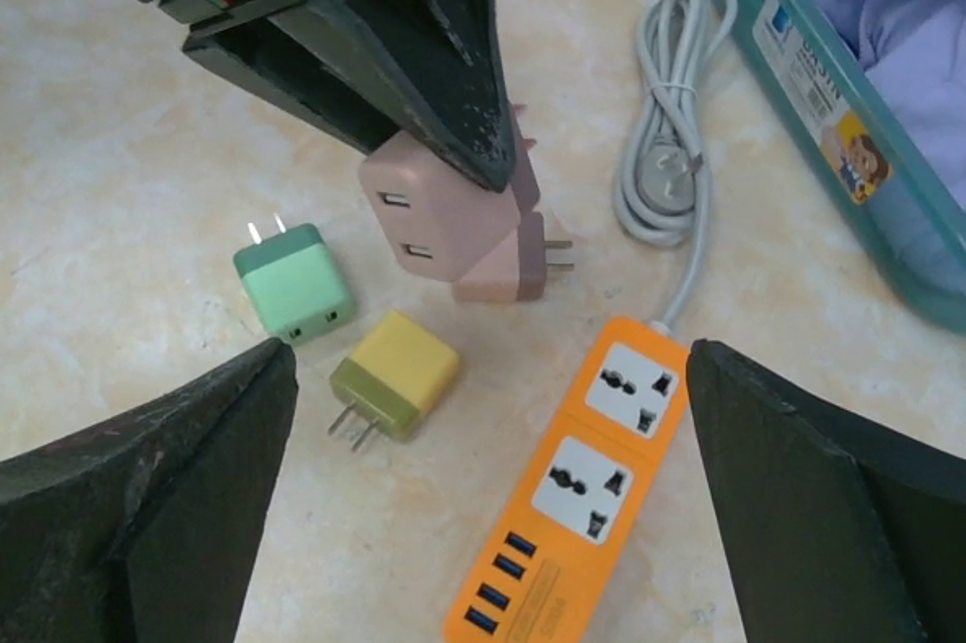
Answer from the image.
Of the orange power strip and the green plug, the camera is farther from the green plug.
